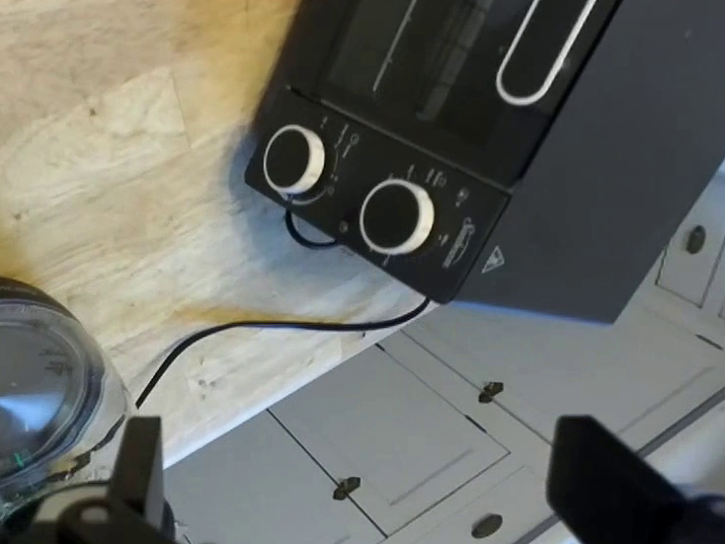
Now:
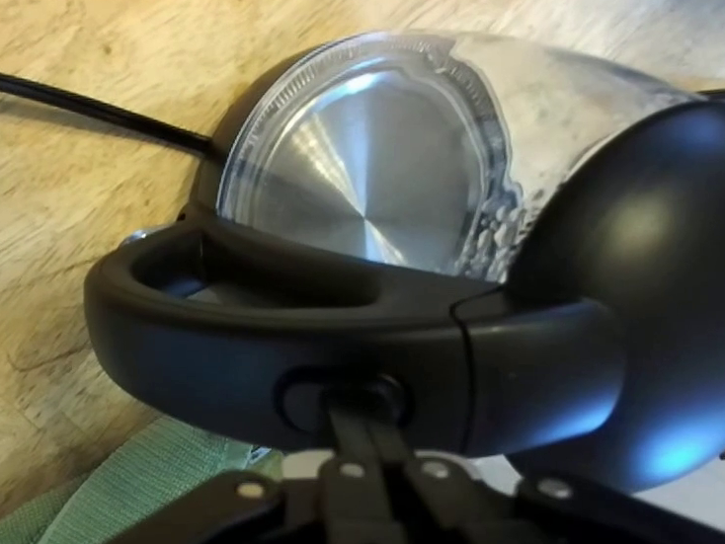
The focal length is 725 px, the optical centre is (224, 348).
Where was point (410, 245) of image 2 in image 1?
[10, 428]
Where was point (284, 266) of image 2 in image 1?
out of view
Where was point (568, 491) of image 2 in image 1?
on the gripper
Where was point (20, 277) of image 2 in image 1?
out of view
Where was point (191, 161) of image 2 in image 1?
out of view
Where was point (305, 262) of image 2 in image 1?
out of view
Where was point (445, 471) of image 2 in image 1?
on the gripper
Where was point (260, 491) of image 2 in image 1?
on the gripper
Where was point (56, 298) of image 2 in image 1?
out of view
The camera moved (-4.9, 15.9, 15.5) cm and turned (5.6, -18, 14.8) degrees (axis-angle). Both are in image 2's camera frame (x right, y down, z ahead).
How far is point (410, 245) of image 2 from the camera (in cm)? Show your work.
Same point in image 1: (10, 428)
Lens distortion: small
Corrected for the turn = (10, 428) rotated by (-5.6, 18, -14.8) degrees = (276, 519)
Disparity in y = 519 − 245 = 274 px
Pixels from centre = 519 − 348 = 171 px
Depth = (focal length × move down − pixels from centre × move ahead) ÷ disparity = (725 × 15.9 − 171 × 15.5) ÷ 274 = (11527.5 − 2650.5) ÷ 274 = 8877 ÷ 274 = 32.4 cm
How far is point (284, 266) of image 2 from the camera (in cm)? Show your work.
Same point in image 1: out of view, so can't triangulate
Estimated depth ≈ 23.5 cm
